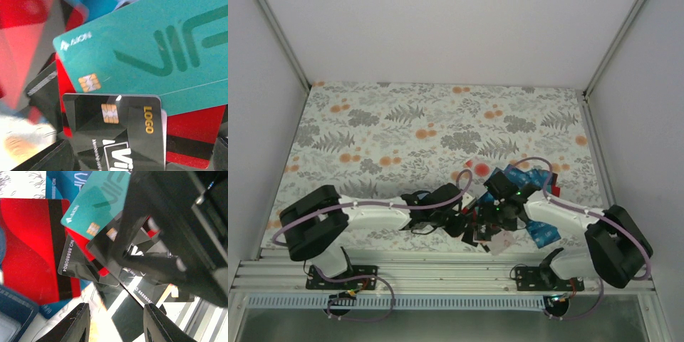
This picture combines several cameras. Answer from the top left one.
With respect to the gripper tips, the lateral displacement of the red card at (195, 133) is twenty-four millimetres right.
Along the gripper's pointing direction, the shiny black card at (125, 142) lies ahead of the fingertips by seven millimetres.
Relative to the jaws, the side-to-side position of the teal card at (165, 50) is eight millimetres right.
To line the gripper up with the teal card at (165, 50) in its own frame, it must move fifty millimetres up.
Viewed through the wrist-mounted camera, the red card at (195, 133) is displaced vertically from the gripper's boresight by eleven millimetres up.
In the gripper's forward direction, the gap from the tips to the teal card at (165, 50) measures six millimetres.
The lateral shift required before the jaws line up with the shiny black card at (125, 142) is eleven millimetres left.
